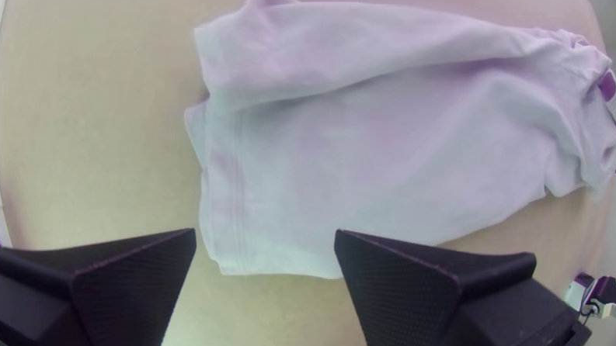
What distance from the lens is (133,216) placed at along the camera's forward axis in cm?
16.7

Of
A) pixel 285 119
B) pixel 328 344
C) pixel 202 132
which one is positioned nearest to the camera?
pixel 285 119

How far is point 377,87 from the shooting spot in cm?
14.5

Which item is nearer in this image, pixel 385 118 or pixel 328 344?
pixel 385 118

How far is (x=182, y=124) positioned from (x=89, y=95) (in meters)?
0.085

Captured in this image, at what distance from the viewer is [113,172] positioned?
0.160m

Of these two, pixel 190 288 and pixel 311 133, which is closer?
pixel 311 133

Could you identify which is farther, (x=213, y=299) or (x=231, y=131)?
(x=213, y=299)

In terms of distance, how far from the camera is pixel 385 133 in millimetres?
149

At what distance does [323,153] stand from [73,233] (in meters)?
0.215

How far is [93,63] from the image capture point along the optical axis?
144 millimetres

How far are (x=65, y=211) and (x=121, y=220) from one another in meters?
0.062

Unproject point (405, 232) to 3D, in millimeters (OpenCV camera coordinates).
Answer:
(64, 38, 161)

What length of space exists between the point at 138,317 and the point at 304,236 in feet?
0.353

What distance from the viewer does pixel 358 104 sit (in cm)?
14.5

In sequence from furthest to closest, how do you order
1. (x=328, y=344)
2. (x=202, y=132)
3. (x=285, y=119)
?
(x=328, y=344)
(x=202, y=132)
(x=285, y=119)

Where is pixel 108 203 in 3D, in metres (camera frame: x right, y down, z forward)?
(-0.150, 0.025, 0.162)

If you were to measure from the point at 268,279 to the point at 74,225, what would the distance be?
0.563ft

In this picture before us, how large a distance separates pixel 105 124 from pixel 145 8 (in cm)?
9.5

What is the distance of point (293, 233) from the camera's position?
0.505 ft

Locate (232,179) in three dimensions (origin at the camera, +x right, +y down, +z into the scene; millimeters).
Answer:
(-42, 4, 146)

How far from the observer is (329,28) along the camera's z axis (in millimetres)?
114

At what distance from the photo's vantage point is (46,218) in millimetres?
151
